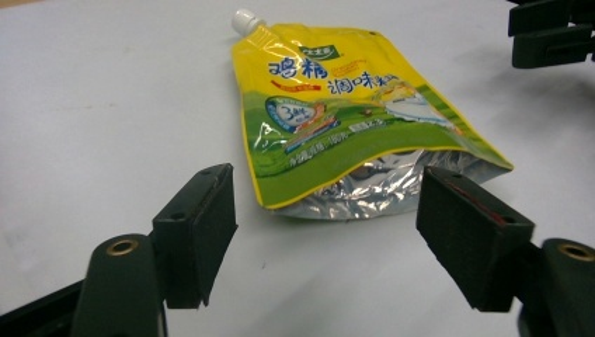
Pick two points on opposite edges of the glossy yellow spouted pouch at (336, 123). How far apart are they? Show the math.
Physical span ≈ 14.8 cm
Endpoints: (241, 112), (485, 141)
Span in the image = √((485 − 241)² + (141 − 112)²) = 246 px
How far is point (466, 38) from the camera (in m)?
0.310
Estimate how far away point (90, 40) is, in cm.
25.2
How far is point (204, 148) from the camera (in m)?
0.189
